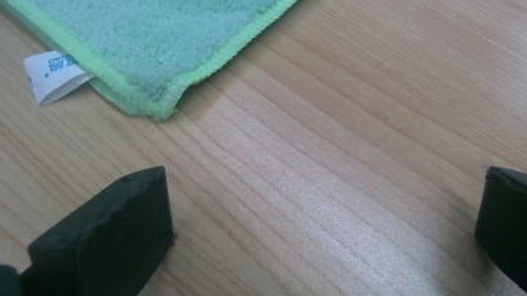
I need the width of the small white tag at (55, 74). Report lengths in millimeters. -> My estimate is 19 millimeters.
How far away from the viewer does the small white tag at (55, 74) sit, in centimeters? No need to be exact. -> Maybe 12 centimeters.
